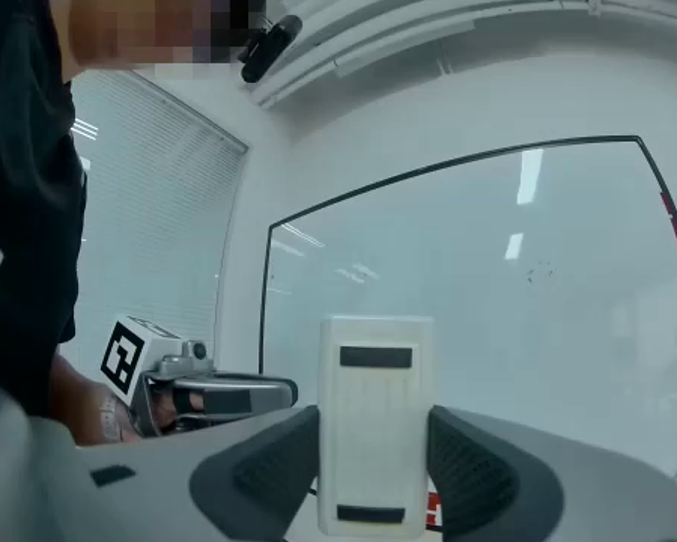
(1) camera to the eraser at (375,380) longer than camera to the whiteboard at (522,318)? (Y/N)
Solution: N.
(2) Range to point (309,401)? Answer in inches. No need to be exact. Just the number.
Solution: 24
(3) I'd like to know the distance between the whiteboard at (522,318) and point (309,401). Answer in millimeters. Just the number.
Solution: 609
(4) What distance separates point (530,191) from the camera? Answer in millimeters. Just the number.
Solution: 401
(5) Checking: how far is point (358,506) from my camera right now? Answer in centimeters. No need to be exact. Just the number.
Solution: 8
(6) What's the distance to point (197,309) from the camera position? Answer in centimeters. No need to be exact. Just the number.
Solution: 101
